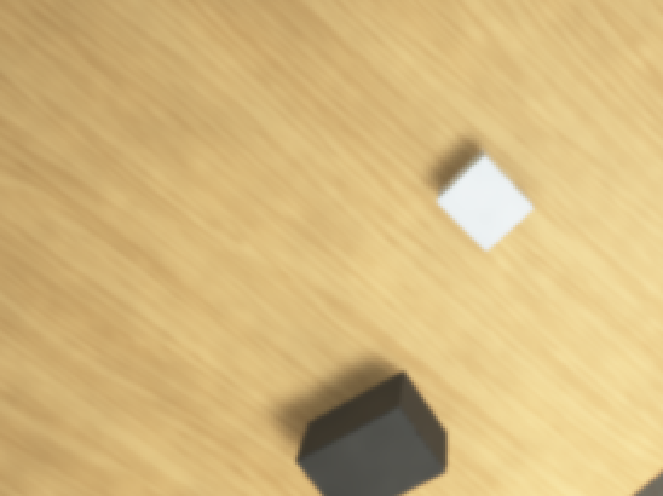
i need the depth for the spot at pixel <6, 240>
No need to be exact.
~42 cm
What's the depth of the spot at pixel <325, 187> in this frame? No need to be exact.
~39 cm
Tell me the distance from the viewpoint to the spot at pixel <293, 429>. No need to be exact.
~43 cm
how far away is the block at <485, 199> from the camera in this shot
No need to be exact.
~36 cm
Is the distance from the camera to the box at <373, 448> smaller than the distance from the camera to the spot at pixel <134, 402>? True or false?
True
